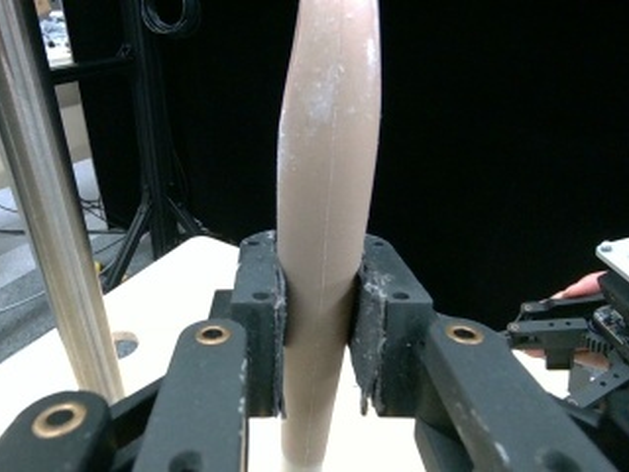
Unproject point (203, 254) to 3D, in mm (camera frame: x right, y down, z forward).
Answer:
(-171, 29, 645)

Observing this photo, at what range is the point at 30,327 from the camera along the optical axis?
51.58 inches

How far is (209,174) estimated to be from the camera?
1410 mm

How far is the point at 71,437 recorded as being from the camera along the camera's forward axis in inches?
1.94

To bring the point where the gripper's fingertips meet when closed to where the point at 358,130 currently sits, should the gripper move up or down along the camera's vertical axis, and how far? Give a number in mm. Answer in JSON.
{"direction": "up", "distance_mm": 26}

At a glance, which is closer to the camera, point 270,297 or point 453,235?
point 270,297

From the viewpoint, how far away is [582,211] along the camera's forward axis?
3.209 feet

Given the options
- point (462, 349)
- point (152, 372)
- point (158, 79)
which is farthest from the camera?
point (158, 79)

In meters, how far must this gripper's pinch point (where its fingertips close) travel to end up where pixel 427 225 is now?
1.086

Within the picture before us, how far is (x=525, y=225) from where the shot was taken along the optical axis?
104.3cm

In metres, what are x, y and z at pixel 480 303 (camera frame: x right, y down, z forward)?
(0.444, 0.183, 1.190)

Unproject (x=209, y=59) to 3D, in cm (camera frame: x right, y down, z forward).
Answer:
(-30.2, -50.4, 119.7)

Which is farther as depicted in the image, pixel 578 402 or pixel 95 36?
pixel 95 36

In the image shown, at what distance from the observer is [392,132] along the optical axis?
3.573ft

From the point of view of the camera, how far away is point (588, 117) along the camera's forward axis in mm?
898

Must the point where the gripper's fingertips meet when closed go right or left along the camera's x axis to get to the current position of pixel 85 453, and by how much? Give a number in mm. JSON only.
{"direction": "left", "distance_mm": 26}

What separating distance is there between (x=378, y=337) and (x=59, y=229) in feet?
0.341

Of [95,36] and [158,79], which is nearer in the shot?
[95,36]

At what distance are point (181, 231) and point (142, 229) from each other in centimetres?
17.4

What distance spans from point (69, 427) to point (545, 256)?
45.55 inches

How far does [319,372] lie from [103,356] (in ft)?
0.342

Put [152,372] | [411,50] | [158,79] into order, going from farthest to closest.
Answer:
[158,79]
[411,50]
[152,372]

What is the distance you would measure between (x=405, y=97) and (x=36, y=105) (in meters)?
1.015

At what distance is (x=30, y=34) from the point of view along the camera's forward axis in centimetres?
10.1

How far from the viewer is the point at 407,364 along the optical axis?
3.19 inches

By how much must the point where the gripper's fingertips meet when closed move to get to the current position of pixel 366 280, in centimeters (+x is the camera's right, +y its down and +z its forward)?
(1.1, 0.2, -2.5)

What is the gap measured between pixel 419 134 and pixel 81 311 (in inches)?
39.83
